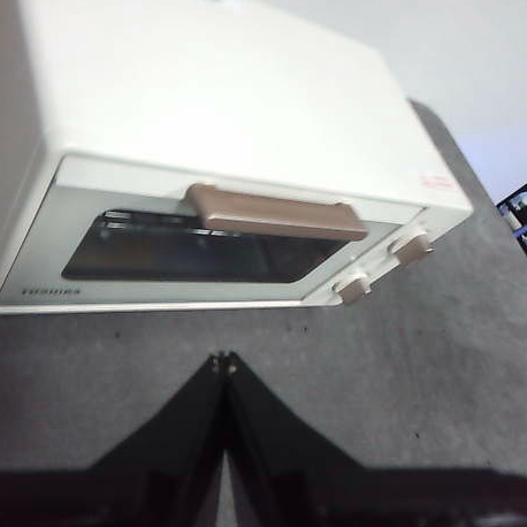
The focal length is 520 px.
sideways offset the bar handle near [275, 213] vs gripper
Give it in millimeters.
right by 30mm
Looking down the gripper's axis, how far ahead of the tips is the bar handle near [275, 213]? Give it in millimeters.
196mm
